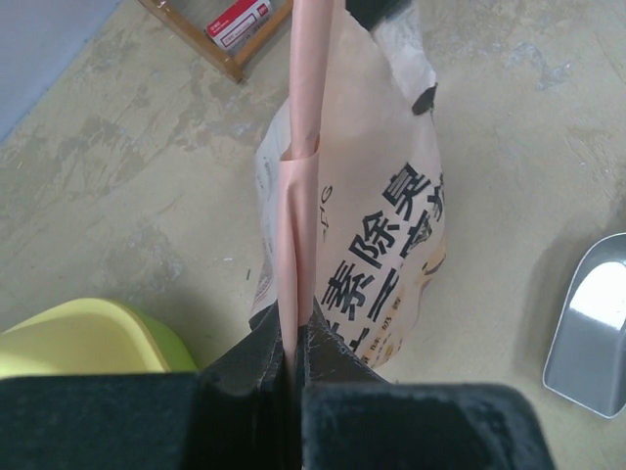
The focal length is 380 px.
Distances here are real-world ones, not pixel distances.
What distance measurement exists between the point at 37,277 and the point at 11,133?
0.188 metres

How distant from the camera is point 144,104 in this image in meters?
0.432

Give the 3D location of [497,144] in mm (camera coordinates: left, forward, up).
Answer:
(-167, 353, 87)

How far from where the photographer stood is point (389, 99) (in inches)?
6.15

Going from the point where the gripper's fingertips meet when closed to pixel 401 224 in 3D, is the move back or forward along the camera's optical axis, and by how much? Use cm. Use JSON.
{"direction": "forward", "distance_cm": 3.5}

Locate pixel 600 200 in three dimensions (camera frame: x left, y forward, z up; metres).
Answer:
(-0.247, 0.329, 0.033)

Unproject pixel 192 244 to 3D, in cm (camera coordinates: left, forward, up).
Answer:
(13.0, 39.3, -0.6)

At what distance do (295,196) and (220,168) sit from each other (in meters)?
0.333

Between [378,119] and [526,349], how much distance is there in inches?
10.56

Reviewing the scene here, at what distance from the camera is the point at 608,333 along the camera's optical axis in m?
0.311

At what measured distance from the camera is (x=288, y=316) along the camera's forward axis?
0.326 feet

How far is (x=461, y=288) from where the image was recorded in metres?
0.339

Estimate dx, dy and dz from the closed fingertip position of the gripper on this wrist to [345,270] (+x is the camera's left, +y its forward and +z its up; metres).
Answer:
(-0.021, 0.022, 0.010)

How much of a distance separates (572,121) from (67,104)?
0.549 meters

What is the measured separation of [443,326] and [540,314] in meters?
0.082

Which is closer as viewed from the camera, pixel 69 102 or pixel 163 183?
pixel 163 183

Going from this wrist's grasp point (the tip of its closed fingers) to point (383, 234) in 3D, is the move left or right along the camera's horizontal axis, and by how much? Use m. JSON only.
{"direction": "right", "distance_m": 0.039}

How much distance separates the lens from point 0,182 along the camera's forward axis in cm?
45.3

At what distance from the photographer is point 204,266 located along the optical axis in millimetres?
387

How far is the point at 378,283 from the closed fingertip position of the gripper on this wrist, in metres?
0.051

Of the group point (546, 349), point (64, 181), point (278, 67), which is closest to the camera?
point (546, 349)

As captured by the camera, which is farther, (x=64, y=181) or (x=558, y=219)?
(x=64, y=181)

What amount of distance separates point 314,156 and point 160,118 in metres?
0.396

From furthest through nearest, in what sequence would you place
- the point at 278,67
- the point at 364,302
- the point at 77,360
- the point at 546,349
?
the point at 278,67 → the point at 546,349 → the point at 77,360 → the point at 364,302

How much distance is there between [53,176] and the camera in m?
0.440

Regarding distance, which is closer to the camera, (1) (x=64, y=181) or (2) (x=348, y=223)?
(2) (x=348, y=223)

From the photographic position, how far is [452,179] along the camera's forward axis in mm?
355
